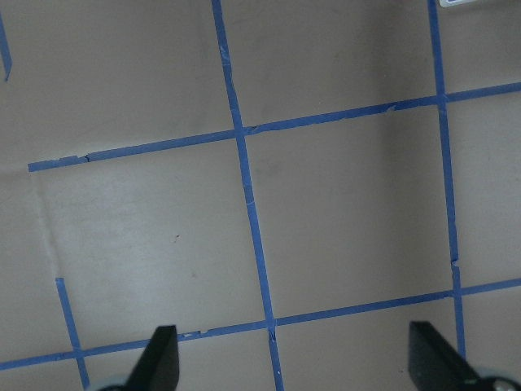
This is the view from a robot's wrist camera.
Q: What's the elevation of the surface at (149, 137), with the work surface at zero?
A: Approximately 0.0 cm
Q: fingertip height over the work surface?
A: Approximately 29.8 cm
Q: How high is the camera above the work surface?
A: Approximately 44.6 cm
